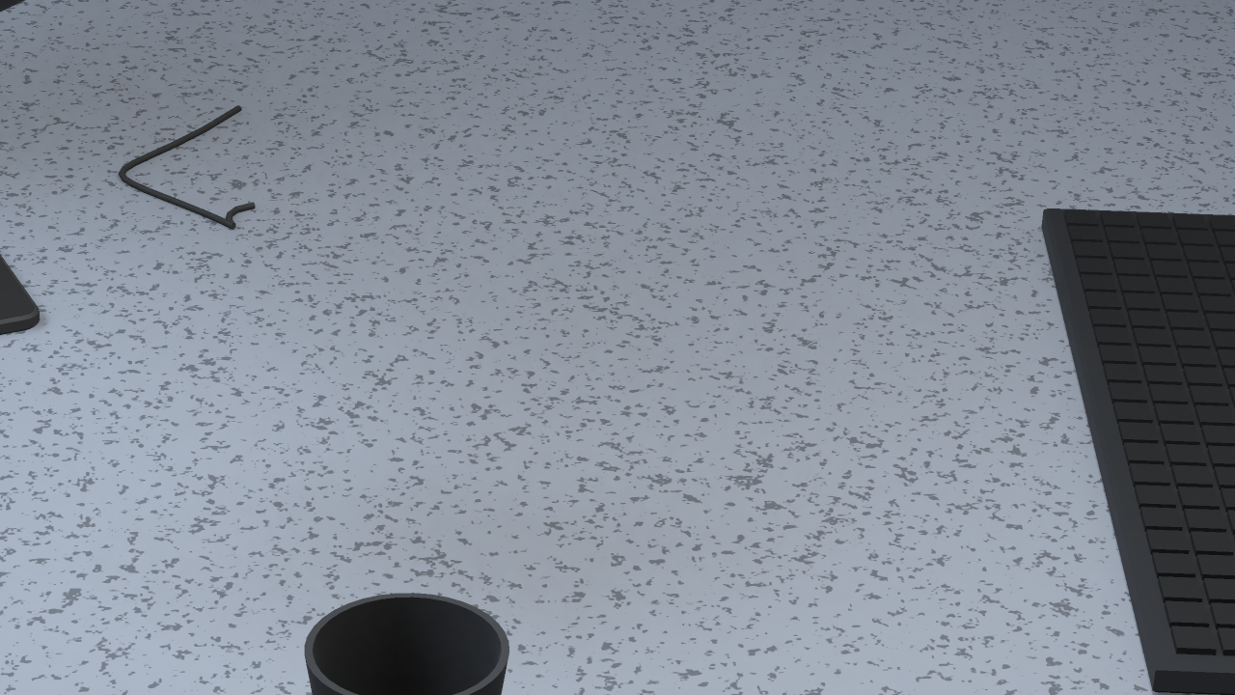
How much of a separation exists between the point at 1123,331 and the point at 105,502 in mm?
497

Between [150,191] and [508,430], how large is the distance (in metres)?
0.312

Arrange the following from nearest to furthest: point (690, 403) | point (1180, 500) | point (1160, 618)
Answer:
point (1160, 618) < point (1180, 500) < point (690, 403)

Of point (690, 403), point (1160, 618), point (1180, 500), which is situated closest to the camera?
point (1160, 618)

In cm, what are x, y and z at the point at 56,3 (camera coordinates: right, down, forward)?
(-34.2, -20.9, 185.6)

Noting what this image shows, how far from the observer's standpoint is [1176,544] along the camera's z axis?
1.304m

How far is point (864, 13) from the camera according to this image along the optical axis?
1886 millimetres

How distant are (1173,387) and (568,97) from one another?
18.26 inches

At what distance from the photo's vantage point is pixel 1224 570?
4.223 feet

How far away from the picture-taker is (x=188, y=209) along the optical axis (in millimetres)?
1602

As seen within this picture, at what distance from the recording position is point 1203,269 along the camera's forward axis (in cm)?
154.3

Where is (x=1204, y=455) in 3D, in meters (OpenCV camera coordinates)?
(0.266, 0.049, 1.380)

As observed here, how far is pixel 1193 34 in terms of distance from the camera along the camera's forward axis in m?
1.872

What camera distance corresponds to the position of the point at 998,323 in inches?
59.82

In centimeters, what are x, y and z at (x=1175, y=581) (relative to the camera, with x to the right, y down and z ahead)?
(23.4, 9.8, 127.8)

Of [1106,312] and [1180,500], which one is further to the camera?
[1106,312]

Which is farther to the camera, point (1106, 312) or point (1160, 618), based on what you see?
point (1106, 312)

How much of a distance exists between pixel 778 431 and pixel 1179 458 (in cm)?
18.4

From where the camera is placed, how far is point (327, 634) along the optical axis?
1.122 meters

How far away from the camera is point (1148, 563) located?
129.6 centimetres

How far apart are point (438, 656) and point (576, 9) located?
80.1cm

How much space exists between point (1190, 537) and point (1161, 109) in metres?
0.506
